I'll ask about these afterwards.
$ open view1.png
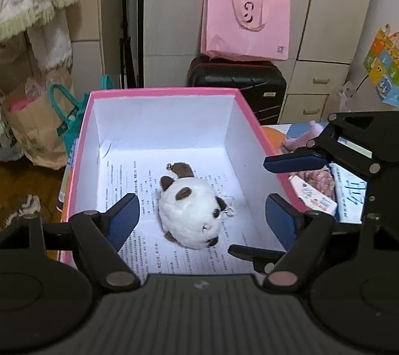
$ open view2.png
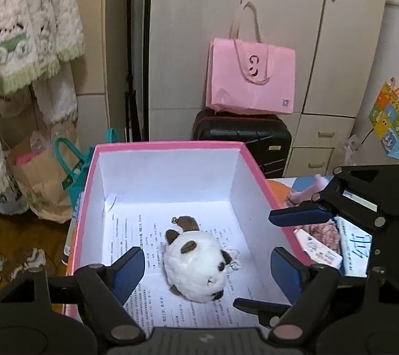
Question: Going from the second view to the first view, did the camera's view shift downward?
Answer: Yes

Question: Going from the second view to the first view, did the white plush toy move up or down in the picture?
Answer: Up

